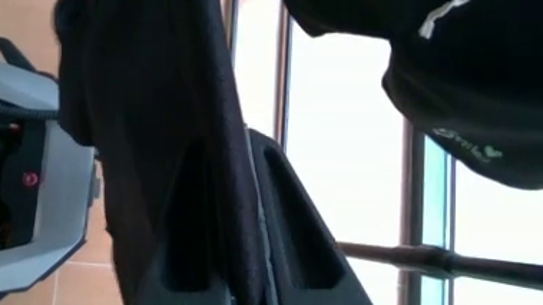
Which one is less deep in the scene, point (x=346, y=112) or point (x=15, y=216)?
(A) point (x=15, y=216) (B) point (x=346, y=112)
(A) point (x=15, y=216)

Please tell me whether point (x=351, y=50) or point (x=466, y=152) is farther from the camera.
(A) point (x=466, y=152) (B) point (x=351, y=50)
(B) point (x=351, y=50)

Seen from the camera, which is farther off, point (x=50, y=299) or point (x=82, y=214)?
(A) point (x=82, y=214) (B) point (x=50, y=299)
(B) point (x=50, y=299)

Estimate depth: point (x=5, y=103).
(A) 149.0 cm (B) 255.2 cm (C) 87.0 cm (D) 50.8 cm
(C) 87.0 cm

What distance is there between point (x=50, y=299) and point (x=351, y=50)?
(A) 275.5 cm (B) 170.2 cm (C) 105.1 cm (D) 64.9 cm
(C) 105.1 cm

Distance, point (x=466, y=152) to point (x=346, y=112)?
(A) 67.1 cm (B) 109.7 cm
(A) 67.1 cm

